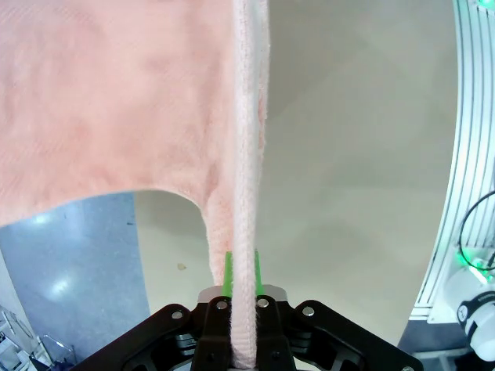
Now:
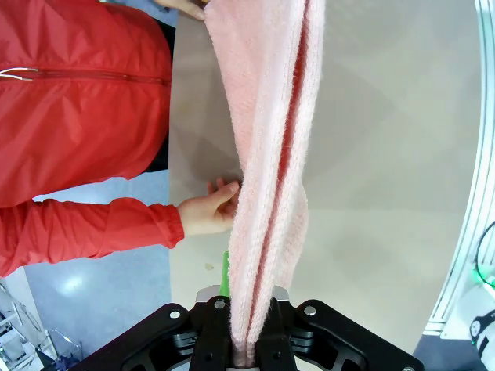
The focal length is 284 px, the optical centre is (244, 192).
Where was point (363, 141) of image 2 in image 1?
[331, 127]
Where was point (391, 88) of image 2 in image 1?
[359, 69]
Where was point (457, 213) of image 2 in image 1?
[436, 197]
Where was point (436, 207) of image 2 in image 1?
[414, 192]
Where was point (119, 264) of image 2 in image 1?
[102, 265]
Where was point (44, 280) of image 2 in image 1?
[30, 287]
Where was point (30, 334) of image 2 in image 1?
[23, 342]
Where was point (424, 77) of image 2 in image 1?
[395, 56]
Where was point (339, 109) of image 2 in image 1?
[304, 95]
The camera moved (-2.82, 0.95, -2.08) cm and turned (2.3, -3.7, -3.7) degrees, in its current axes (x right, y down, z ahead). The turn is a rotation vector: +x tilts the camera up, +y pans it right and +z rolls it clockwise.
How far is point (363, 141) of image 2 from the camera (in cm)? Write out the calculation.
Match in image 1: (331, 127)
Lens distortion: too large to triangulate
Depth ≈ 45.1 cm
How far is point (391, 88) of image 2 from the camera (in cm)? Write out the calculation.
Match in image 1: (359, 69)
Lens distortion: too large to triangulate
Depth ≈ 41.6 cm
